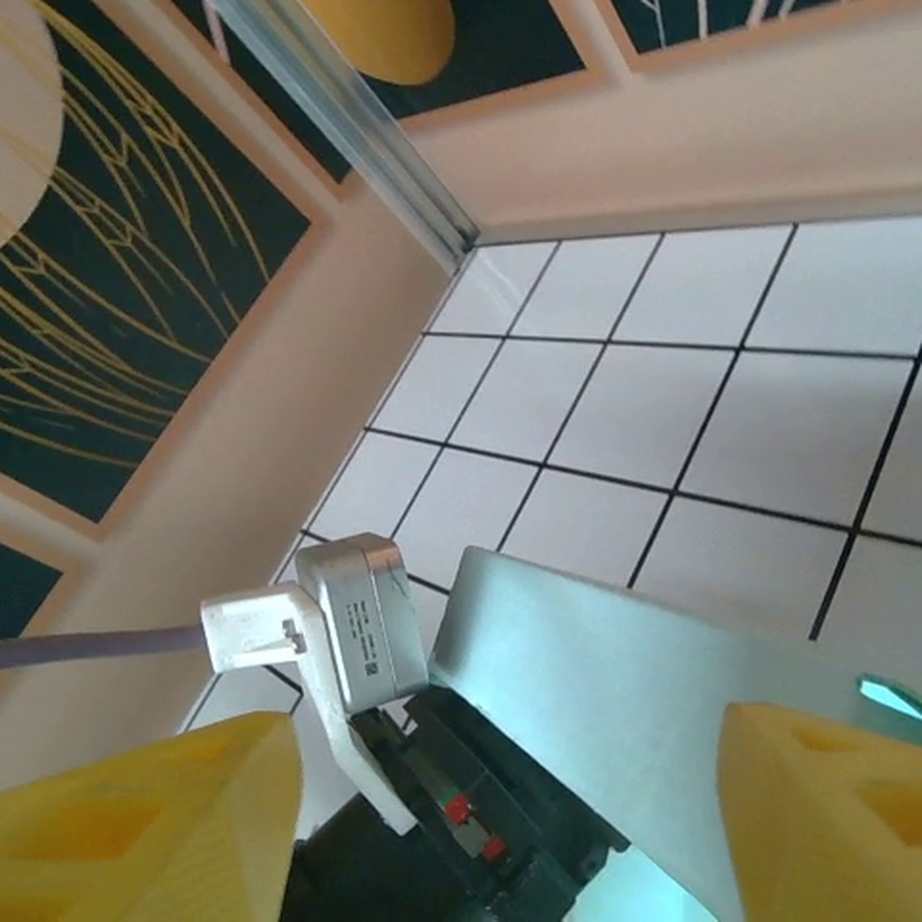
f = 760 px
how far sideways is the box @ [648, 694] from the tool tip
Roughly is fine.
Right 3 cm.
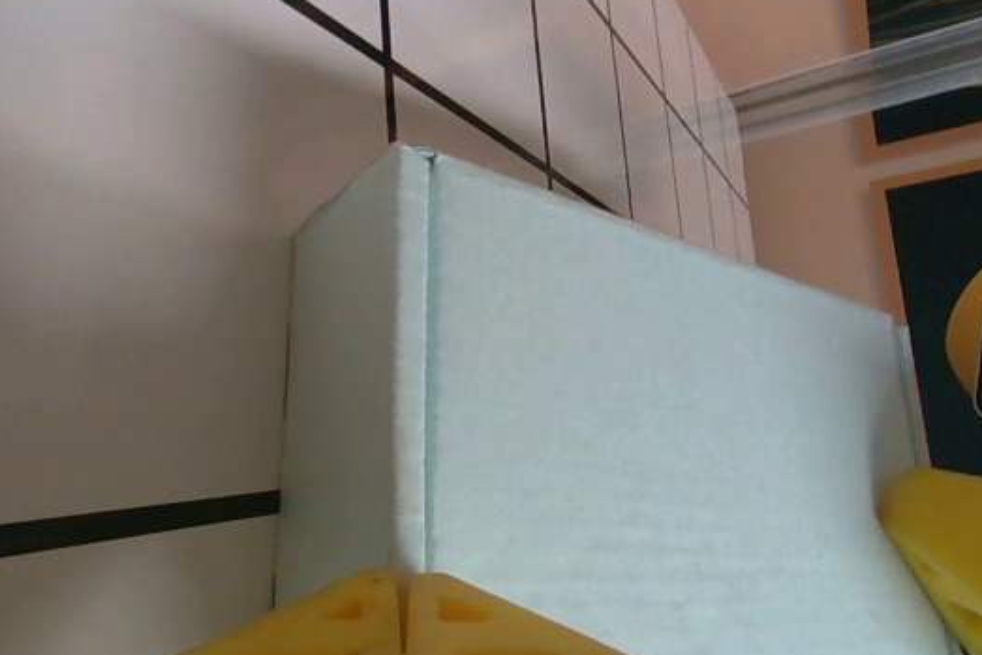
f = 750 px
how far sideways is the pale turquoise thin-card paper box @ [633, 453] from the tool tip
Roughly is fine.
Right 4 cm.
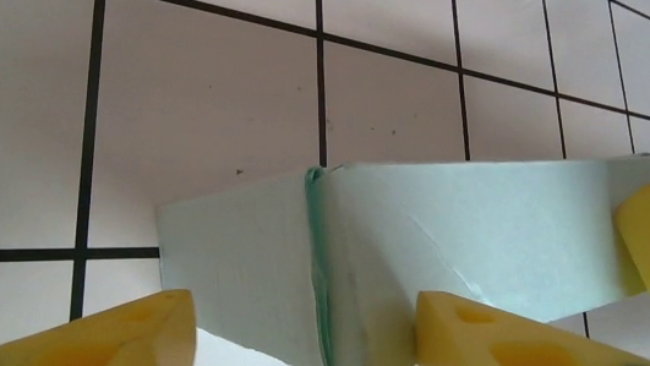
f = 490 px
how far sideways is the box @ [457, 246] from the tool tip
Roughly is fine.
Right 3 cm.
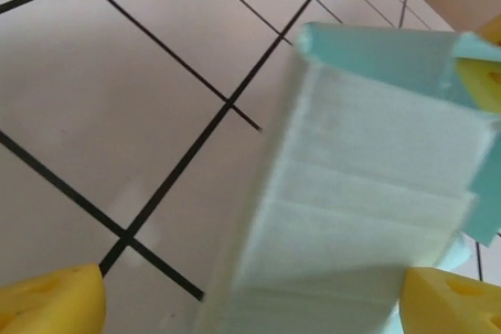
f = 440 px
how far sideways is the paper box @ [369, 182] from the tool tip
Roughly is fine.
Right 2 cm.
